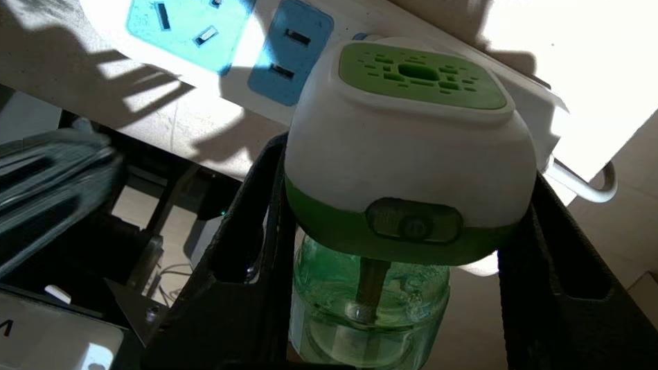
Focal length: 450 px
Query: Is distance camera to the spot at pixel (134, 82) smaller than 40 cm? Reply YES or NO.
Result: YES
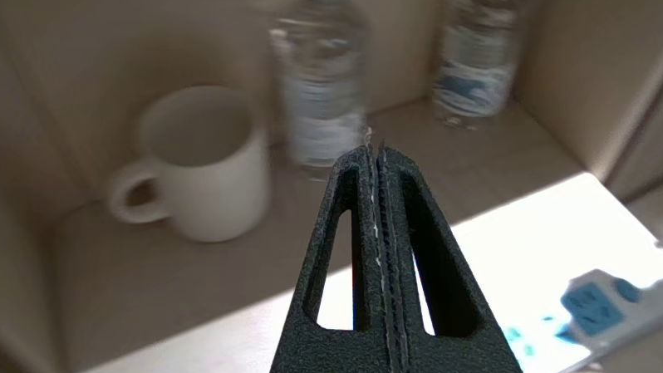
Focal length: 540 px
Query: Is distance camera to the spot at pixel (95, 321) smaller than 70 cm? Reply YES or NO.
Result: YES
